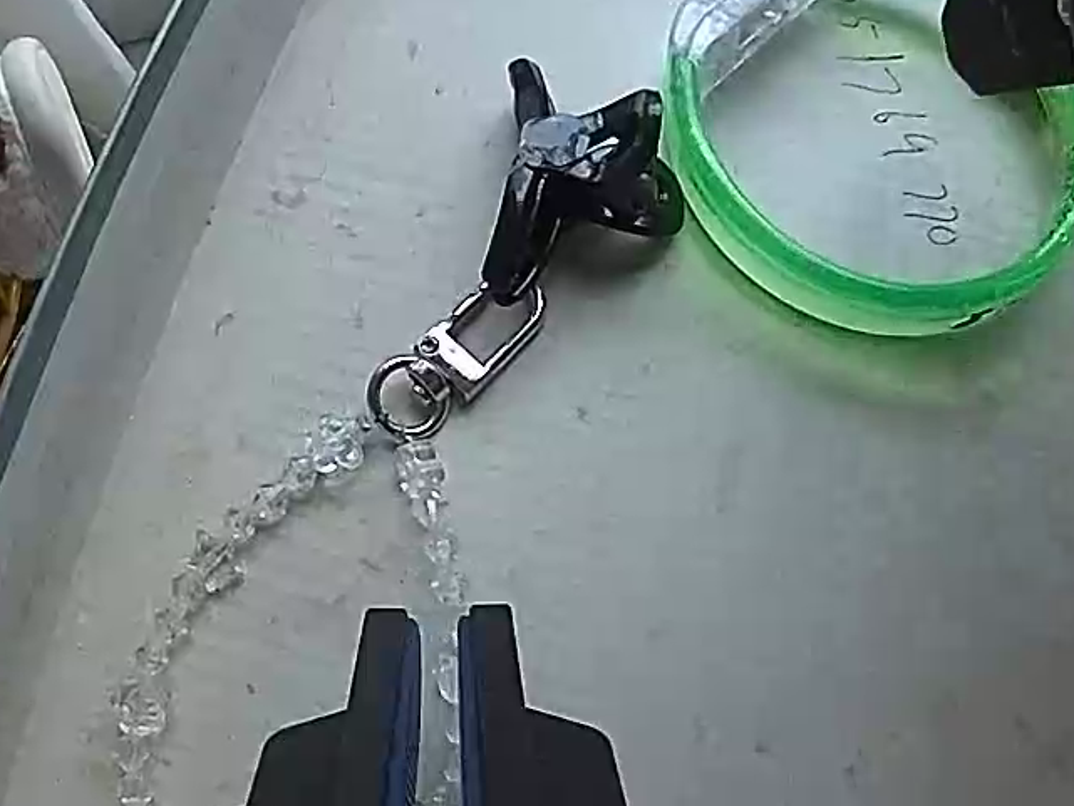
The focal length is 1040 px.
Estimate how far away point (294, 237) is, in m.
0.171
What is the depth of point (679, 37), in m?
0.157
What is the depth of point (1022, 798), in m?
0.132
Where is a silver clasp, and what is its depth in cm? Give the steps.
Location: (446, 372)
Opposite edges: (377, 423), (540, 289)
Apparent size = sqrt((540 - 377)^2 + (423 - 289)^2) = 211 px
Real size ≈ 3.3 cm
Depth = focal length * real size / apparent size = 1040 * 3.3 / 211 = 16.3 cm
